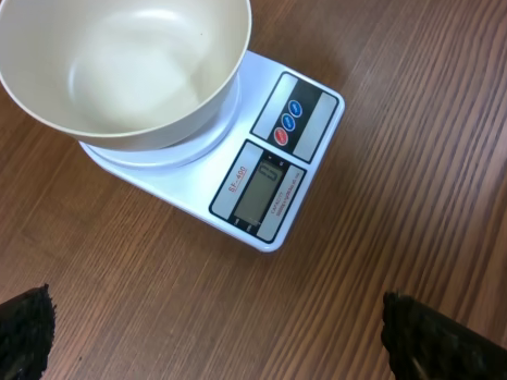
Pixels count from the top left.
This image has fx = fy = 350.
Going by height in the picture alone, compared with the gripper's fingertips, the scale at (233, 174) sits higher.
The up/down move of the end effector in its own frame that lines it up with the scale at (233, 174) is 4.3 centimetres down.
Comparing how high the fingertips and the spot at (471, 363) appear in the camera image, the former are higher.
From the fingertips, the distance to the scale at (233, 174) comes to 18.8 centimetres.
